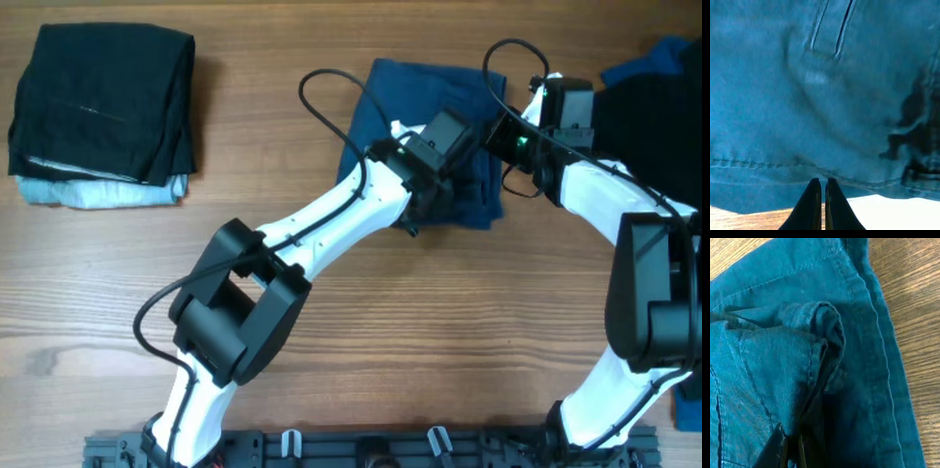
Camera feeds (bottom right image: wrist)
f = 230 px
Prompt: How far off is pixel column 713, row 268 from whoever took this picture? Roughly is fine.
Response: 0.22 m

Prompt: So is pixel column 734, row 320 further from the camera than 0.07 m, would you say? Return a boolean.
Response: True

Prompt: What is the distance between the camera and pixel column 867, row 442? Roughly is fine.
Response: 0.11 m

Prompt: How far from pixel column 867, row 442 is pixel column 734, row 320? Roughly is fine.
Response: 0.11 m

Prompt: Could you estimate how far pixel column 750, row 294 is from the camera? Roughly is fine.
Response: 0.16 m

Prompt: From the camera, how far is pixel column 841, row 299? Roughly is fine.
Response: 0.13 m

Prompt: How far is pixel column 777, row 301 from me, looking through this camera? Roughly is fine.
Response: 0.15 m

